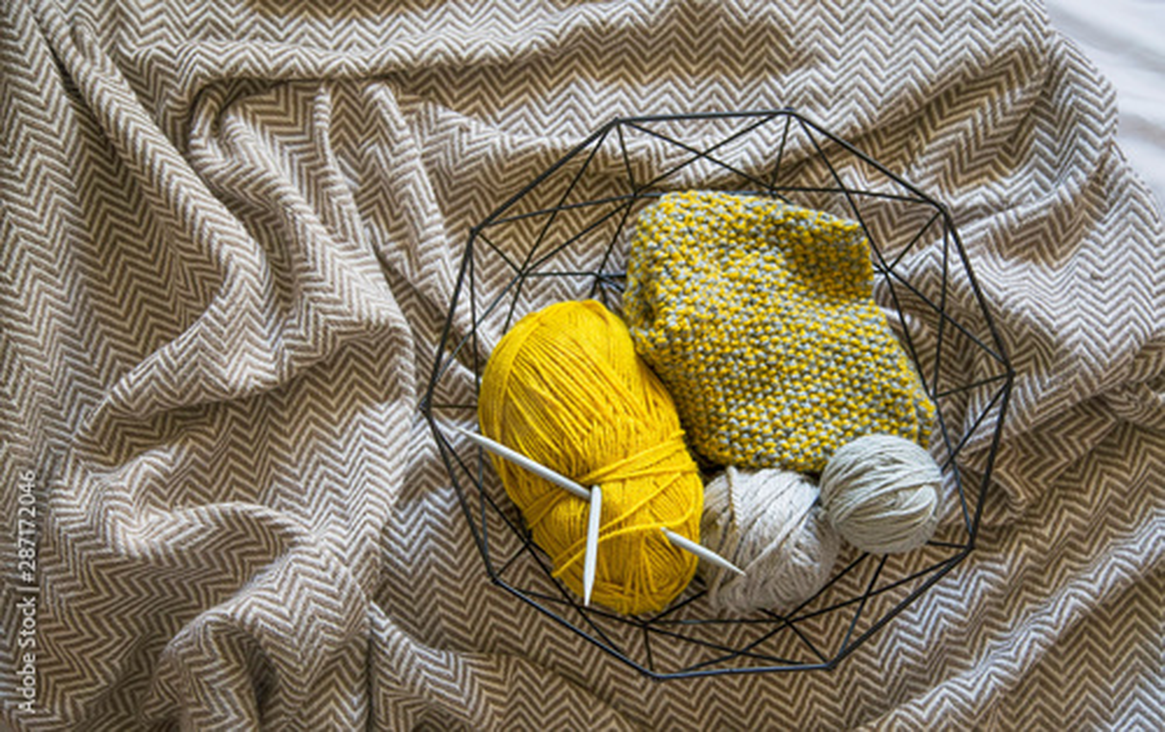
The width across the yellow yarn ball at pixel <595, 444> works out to 9.6 centimeters.
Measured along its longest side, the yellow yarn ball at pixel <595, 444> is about 16.4 centimeters.
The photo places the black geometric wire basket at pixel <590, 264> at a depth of 90.5 centimeters.
